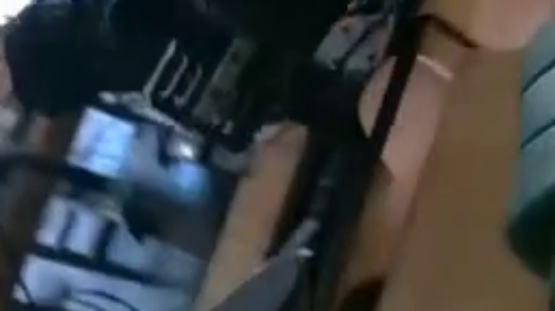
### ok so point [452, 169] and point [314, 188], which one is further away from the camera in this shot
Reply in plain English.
The farther one is point [314, 188].

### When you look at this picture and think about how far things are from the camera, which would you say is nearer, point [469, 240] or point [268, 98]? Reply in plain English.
Should be point [268, 98].

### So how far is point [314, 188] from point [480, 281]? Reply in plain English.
Straight line: 0.183 meters.

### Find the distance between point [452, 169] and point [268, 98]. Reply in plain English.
The distance is about 0.177 meters.

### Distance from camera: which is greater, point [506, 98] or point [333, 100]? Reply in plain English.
Point [333, 100] is further away.

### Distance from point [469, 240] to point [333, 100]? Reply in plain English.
Looks like 0.172 meters.

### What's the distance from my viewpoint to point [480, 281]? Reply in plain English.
0.435 meters, roughly.

